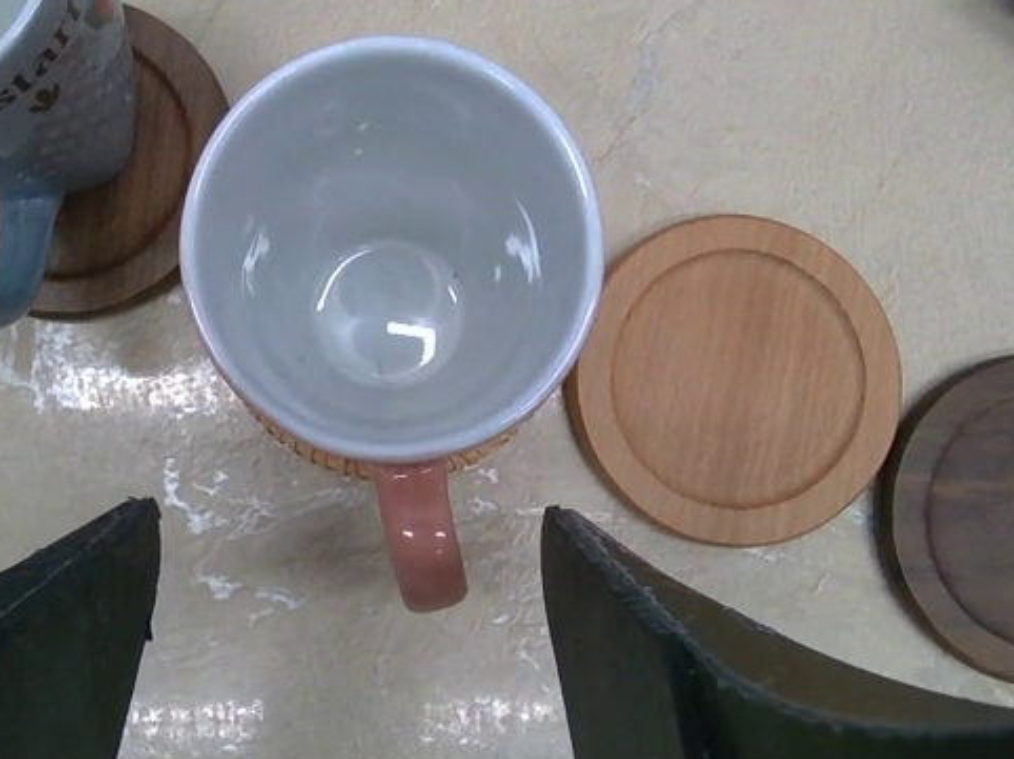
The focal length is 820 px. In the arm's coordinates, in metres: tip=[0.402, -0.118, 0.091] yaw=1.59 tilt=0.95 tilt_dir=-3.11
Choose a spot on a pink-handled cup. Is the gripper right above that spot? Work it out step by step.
Pink-handled cup: pixel (392, 236)
Spot straight below the gripper: (364, 508)
Gap right in the image ≈ 0.008 m
Gap up in the image ≈ 0.070 m
Image right, in the arm's axes = (cos(yaw), sin(yaw)) = (cos(1.59), sin(1.59)) = (-0.019, 1.000)
Image up, in the arm's axes = (-sin(yaw), cos(yaw)) = (-1.000, -0.019)
Move = gap right · image right + gap up · image up = 0.008 · (-0.019, 1.000) + 0.070 · (-1.000, -0.019) = (-0.070, 0.007) m
Target = tip + move = (0.402, -0.118) + (-0.070, 0.007) = (0.332, -0.111) m
Distance to move = √((-0.070)² + 0.007²) = 0.070 m
Lined up (within 0.02 m)? 0.070 ≥ 0.02, so no
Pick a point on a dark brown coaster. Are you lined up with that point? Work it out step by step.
Dark brown coaster: pixel (116, 236)
Spot straight below the gripper: (364, 508)
Gap right in the image ≈ -0.066 m
Gap up in the image ≈ 0.072 m
Image right, in the arm's axes = (cos(yaw), sin(yaw)) = (cos(1.59), sin(1.59)) = (-0.019, 1.000)
Image up, in the arm's axes = (-sin(yaw), cos(yaw)) = (-1.000, -0.019)
Move = gap right · image right + gap up · image up = -0.066 · (-0.019, 1.000) + 0.072 · (-1.000, -0.019) = (-0.071, -0.067) m
Target = tip + move = (0.402, -0.118) + (-0.071, -0.067) = (0.331, -0.185) m
Distance to move = √((-0.071)² + (-0.067)²) = 0.098 m
Lined up (within 0.02 m)? 0.098 ≥ 0.02, so no
